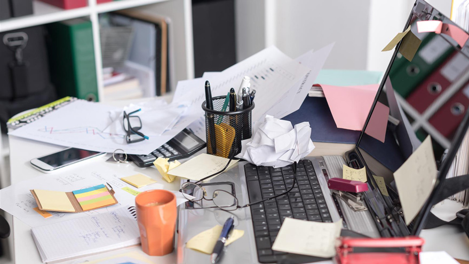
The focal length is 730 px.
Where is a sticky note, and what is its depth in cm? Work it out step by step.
Location: (416, 179)
Edge pixels: (406, 223), (428, 136)
Size in the image = √((428 - 406)² + (223 - 136)²) = 90 px
True size ≈ 10.6 cm
Distance from the camera = focal length × true size / size in the image = 730 × 10.6 / 90 = 86.0 cm
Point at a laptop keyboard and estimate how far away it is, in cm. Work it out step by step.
Location: (283, 205)
Edge pixels: (257, 258), (307, 160)
Size in the image = √((307 - 257)² + (258 - 160)²) = 110 px
True size ≈ 14.3 cm
Distance from the camera = focal length × true size / size in the image = 730 × 14.3 / 110 = 94.9 cm
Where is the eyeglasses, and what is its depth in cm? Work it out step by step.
Location: (225, 195)
Edge pixels: (184, 196), (296, 186)
Size in the image = √((296 - 184)² + (196 - 186)²) = 112 px
True size ≈ 14.9 cm
Distance from the camera = focal length × true size / size in the image = 730 × 14.9 / 112 = 97.1 cm
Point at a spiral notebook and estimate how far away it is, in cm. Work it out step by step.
Location: (87, 235)
Edge pixels: (37, 246), (136, 224)
Size in the image = √((136 - 37)² + (246 - 224)²) = 101 px
True size ≈ 12.6 cm
Distance from the camera = focal length × true size / size in the image = 730 × 12.6 / 101 = 91.1 cm
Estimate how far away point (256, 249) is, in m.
0.851
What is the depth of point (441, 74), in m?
0.883
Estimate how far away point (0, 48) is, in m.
1.560
